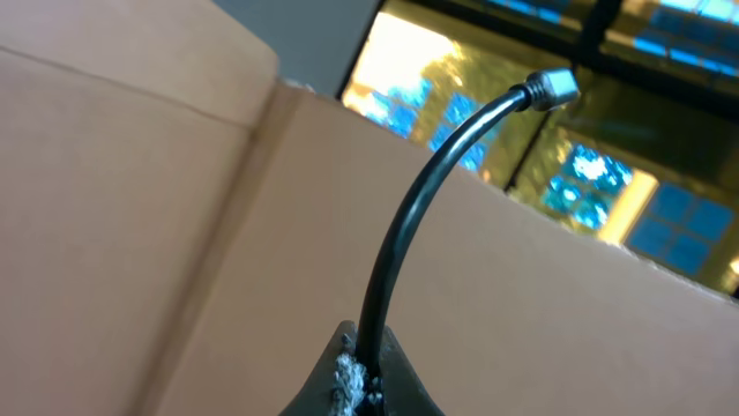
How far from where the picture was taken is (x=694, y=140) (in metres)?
2.09

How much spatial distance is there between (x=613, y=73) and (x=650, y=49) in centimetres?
20.9

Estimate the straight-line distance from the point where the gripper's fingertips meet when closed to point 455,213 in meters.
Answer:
0.46

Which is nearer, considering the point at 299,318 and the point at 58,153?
the point at 58,153

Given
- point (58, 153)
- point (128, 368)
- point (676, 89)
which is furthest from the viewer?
point (676, 89)

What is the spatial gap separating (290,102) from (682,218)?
243.8cm

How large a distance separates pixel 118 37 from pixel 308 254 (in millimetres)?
382

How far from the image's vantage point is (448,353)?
54.1 centimetres

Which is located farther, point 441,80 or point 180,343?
point 441,80

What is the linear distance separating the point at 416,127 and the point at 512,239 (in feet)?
7.44

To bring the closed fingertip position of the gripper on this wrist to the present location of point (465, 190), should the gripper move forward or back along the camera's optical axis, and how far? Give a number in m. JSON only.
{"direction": "forward", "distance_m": 0.437}

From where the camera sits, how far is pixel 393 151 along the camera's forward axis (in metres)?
0.57

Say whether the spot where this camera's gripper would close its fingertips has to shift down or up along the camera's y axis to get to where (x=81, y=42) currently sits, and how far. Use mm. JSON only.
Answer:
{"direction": "up", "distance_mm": 209}

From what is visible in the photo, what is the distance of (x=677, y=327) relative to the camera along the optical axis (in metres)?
0.44

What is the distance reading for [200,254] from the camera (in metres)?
0.72

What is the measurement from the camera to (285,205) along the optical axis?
0.64 meters

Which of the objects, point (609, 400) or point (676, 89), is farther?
point (676, 89)

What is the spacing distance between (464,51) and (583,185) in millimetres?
1173

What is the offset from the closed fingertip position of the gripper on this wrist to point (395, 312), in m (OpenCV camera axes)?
(0.038, 0.123, 0.472)

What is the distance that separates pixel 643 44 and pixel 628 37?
90 millimetres

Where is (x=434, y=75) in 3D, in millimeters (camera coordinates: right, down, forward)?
(449, -932, 2629)

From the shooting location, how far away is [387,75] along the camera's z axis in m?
2.75

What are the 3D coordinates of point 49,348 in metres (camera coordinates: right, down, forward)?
(-0.455, 0.198, 0.525)

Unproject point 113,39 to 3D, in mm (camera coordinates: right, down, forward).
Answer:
(-289, -190, 417)

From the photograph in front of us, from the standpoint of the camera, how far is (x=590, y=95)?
7.469ft

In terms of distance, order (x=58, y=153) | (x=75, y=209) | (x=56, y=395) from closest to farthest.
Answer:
(x=58, y=153), (x=75, y=209), (x=56, y=395)

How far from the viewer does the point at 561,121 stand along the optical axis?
7.656 feet
